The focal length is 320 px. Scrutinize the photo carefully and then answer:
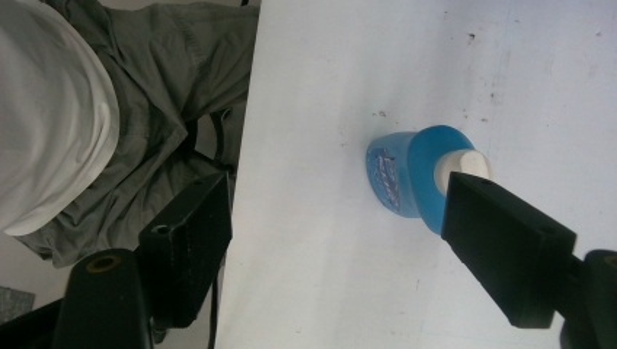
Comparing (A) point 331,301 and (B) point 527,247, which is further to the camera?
(A) point 331,301

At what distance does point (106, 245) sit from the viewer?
0.47 m

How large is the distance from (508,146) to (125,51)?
1.696 ft

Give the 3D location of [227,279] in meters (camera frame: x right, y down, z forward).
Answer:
(-0.097, 0.128, 0.381)

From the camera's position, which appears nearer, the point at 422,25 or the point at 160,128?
the point at 422,25

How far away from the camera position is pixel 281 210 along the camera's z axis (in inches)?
14.99

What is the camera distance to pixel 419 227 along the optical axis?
0.38 meters

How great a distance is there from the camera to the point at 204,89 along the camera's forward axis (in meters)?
0.51

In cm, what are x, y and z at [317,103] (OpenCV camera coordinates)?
(1.2, -8.4, 37.9)

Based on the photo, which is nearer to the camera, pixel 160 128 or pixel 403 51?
pixel 403 51

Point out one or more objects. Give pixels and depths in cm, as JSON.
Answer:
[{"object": "bottle", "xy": [403, 175], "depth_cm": 24.4}]

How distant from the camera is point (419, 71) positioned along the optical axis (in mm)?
380

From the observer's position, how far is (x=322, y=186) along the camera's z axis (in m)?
0.38

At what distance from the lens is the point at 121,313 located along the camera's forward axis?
5.2 cm

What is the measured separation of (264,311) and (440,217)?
0.26m

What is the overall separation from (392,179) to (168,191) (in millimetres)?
364

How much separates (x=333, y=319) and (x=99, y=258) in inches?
14.23

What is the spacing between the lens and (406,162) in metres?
0.23
